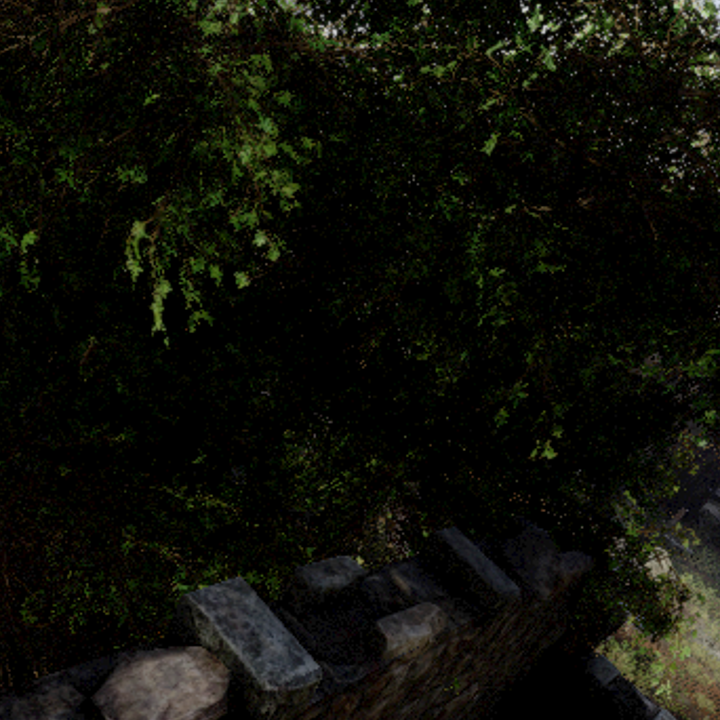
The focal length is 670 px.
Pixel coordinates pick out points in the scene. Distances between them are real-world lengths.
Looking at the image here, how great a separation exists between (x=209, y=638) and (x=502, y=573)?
288cm

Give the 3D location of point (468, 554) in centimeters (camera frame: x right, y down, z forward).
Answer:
(89, 164, 539)

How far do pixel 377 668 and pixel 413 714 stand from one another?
202cm

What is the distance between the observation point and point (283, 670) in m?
3.25

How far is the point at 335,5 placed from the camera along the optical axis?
7.20 m

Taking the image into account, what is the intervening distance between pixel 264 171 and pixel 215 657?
240 cm

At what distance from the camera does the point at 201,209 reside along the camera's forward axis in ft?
12.0

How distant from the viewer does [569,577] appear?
6184 millimetres

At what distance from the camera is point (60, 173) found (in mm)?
3506

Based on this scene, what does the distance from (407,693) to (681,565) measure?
27.2 m

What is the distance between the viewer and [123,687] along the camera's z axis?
2.89 metres

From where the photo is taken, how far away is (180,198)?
3.68 meters

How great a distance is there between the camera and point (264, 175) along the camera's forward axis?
3.40m

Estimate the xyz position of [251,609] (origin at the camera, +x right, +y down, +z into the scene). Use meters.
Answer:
(-0.61, 1.42, 3.59)

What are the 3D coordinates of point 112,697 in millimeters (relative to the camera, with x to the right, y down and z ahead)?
(-1140, 1557, 2847)

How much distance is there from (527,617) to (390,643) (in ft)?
8.69

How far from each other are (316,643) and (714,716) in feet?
62.6

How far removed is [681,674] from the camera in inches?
742
